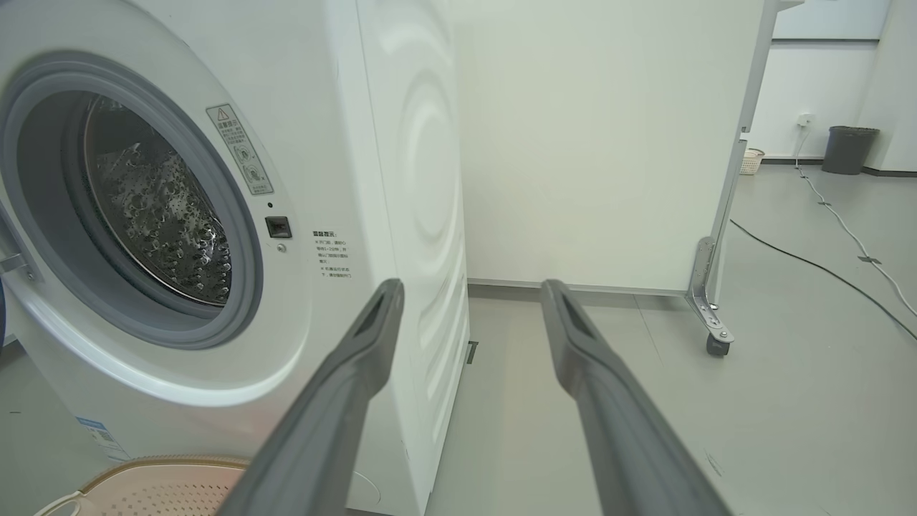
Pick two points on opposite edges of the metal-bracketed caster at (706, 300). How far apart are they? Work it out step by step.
Real size ≈ 26.0 cm
Edges: (697, 250), (717, 355)
Size in the image = √((717 − 697)² + (355 − 250)²) = 107 px
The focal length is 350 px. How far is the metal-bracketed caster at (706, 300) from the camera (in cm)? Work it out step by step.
Distance from the camera = focal length × real size ÷ size in the image = 350 × 26.0 ÷ 107 = 85.0 cm
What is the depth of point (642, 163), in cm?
80.1
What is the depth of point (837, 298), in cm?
97.0
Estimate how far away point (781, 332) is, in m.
0.86
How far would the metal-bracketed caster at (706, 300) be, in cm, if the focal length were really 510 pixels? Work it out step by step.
Distance from the camera = focal length × real size ÷ size in the image = 510 × 26.0 ÷ 107 = 123.9 cm
